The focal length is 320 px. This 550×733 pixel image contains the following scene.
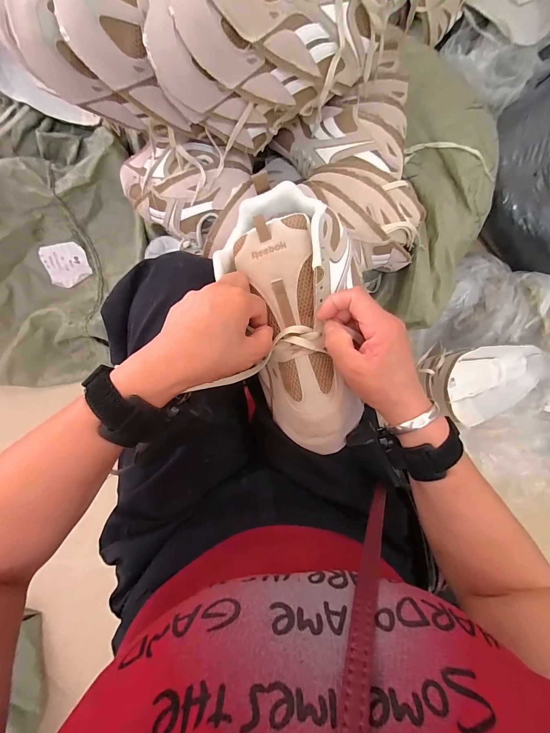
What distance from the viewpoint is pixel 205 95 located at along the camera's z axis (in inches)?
14.31

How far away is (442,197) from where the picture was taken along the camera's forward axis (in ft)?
1.73

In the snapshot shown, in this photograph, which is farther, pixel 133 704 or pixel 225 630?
pixel 225 630

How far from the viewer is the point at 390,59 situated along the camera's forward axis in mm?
455

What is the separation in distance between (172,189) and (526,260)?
2.439 ft

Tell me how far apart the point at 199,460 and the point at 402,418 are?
0.21m

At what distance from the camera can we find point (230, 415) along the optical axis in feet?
1.20

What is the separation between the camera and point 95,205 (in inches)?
26.85

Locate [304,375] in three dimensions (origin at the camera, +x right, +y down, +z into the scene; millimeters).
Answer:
(28, 9, 310)

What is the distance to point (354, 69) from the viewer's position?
39.5 cm

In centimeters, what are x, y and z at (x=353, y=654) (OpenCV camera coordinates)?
(4.0, 14.5, 16.2)

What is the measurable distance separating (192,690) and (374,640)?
0.09 m

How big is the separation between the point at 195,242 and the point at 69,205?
368 millimetres

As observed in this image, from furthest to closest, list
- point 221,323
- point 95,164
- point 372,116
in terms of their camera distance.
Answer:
point 95,164
point 372,116
point 221,323

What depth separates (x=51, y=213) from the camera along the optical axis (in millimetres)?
685

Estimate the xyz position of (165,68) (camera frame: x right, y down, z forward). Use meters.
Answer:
(-0.113, -0.308, 0.331)

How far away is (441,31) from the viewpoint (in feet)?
2.05

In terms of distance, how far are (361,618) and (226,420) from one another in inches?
8.90

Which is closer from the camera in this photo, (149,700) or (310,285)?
(149,700)

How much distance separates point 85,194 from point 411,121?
2.108ft

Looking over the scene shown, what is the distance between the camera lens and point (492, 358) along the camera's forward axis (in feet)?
2.29

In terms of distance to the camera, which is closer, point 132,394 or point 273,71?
point 132,394

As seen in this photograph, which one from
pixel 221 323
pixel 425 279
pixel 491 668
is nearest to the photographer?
pixel 491 668
